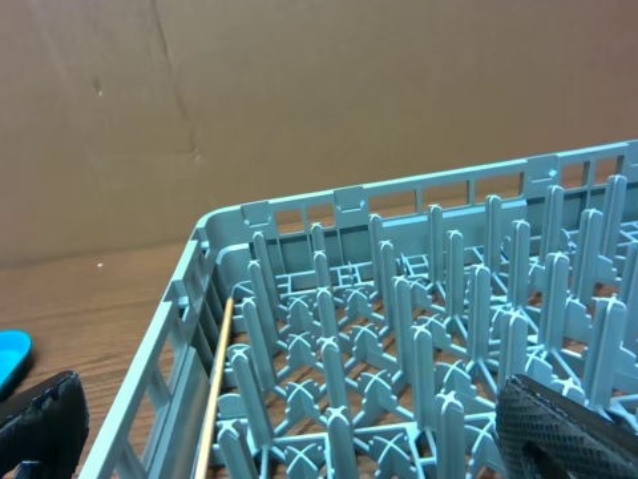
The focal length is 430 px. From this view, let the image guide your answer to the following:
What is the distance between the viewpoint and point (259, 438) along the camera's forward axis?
0.886 ft

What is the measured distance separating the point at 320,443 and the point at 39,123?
55.2 centimetres

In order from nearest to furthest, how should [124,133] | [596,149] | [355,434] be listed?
1. [355,434]
2. [596,149]
3. [124,133]

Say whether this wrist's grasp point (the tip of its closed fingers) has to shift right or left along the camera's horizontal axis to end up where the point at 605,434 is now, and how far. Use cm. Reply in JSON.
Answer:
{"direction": "right", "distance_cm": 5.1}

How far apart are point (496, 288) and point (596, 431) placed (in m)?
0.364

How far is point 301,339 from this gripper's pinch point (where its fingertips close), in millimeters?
252

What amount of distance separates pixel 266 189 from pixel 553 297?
0.400 meters

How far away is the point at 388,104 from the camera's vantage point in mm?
574

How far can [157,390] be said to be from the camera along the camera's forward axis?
250mm

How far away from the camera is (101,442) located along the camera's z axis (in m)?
0.191

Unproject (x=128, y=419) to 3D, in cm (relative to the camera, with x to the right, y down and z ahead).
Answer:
(-9.5, 9.0, 20.8)

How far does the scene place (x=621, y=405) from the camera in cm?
28.6

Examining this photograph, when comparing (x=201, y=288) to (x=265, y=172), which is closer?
(x=201, y=288)

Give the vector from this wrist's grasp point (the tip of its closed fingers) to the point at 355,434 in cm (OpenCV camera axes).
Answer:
(3.0, 9.0, 18.3)

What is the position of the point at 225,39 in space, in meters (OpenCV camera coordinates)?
(-0.116, -0.247, 0.523)

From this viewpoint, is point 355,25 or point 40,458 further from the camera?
point 355,25

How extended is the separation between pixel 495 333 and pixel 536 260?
0.127 m

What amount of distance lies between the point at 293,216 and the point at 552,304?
25.9 cm

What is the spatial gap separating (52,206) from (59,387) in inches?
24.92

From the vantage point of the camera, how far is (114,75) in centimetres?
53.2

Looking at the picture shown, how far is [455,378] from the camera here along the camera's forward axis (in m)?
0.295

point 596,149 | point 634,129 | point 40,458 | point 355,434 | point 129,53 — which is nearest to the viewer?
point 40,458

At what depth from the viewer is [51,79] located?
52.8cm

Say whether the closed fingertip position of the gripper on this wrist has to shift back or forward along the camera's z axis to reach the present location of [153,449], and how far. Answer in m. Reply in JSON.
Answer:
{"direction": "forward", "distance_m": 0.135}

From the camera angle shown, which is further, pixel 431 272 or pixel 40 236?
pixel 40 236

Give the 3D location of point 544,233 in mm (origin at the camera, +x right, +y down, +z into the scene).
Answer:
(220, -6, 437)

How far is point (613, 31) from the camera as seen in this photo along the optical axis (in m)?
0.552
